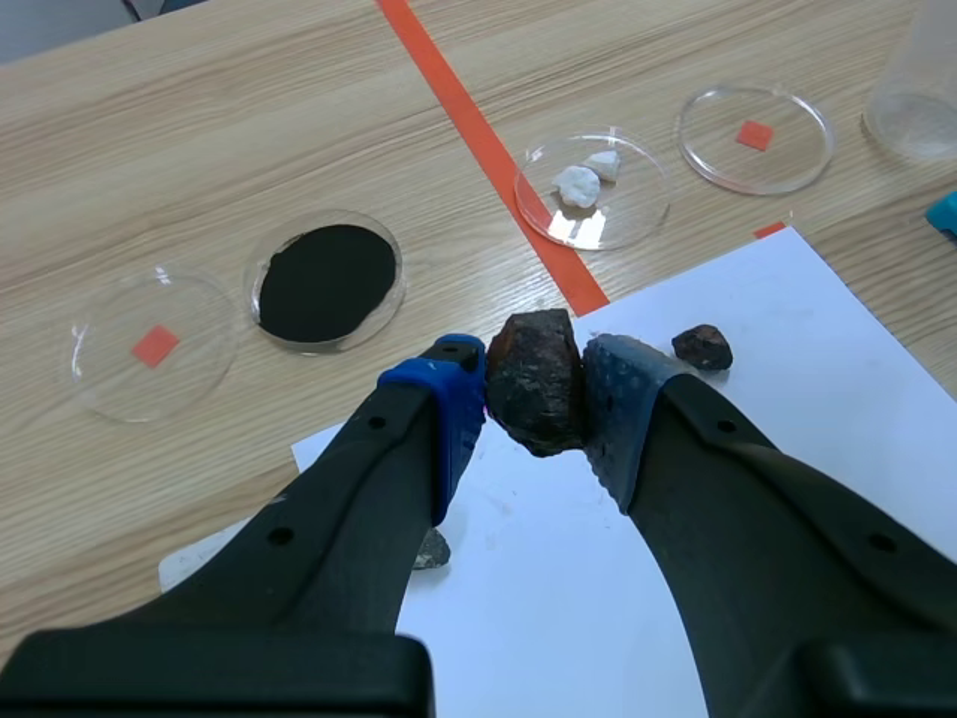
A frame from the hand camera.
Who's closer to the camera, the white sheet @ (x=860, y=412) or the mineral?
Closer: the mineral
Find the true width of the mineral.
Something like 2.4 centimeters.
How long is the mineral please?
Looks like 3.6 centimeters.
